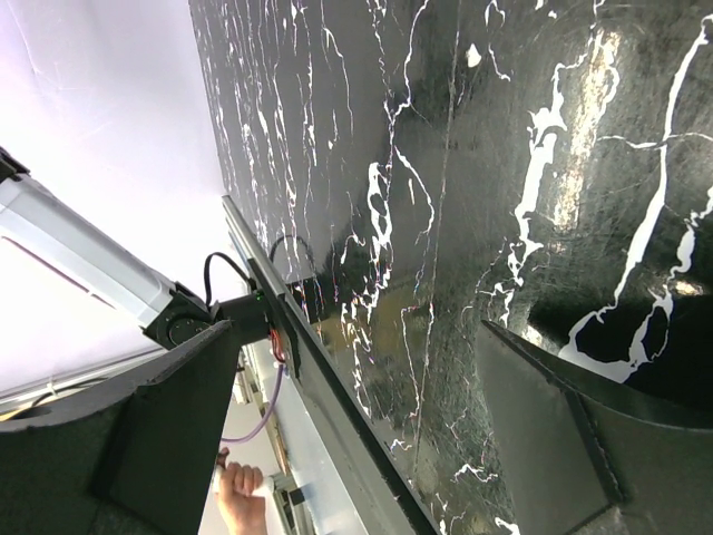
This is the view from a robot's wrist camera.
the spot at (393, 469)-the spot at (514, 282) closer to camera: The spot at (514, 282).
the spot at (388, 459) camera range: 347 mm.
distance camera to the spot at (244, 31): 371 mm.
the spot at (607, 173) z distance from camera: 105 mm.
